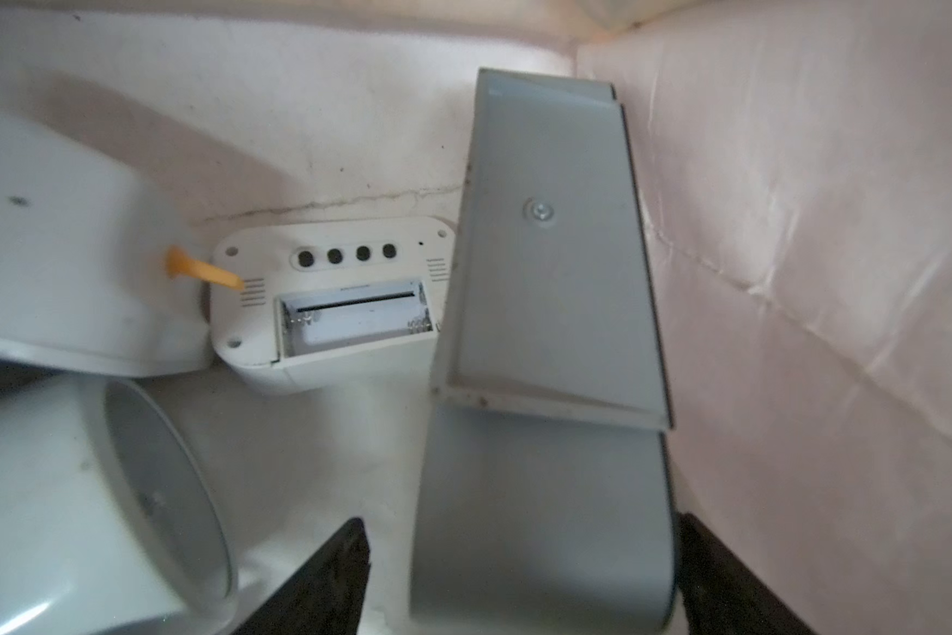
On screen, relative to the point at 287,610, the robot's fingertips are higher.
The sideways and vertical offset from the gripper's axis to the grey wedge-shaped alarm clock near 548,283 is 0.5 cm right and 6.2 cm up.
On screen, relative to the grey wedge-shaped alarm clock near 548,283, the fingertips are lower.
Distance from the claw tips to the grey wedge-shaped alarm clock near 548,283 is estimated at 6.3 cm.
